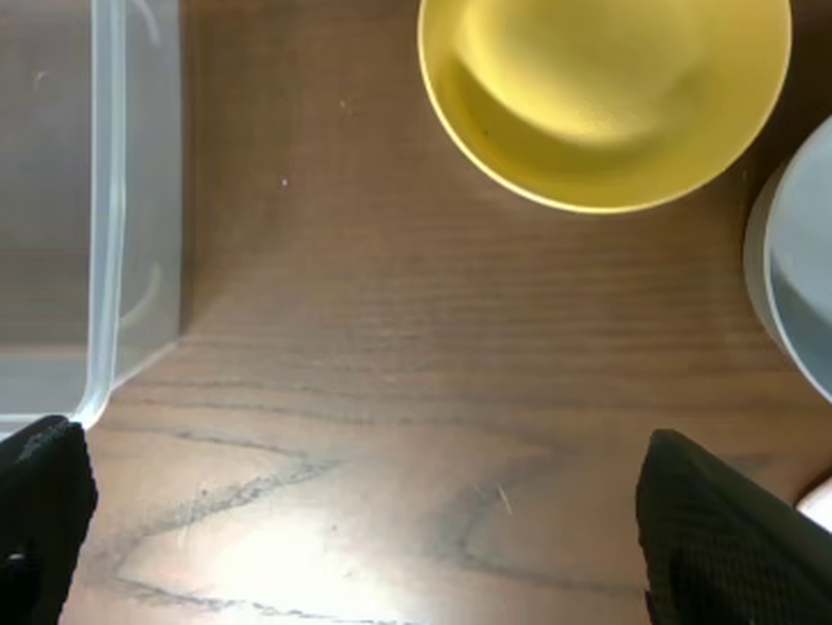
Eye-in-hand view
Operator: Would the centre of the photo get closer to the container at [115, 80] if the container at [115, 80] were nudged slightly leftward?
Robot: No
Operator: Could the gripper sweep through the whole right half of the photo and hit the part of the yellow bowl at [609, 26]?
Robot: Yes
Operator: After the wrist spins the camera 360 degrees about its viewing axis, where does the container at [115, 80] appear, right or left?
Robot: Left
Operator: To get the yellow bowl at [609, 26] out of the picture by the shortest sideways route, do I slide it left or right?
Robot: Right
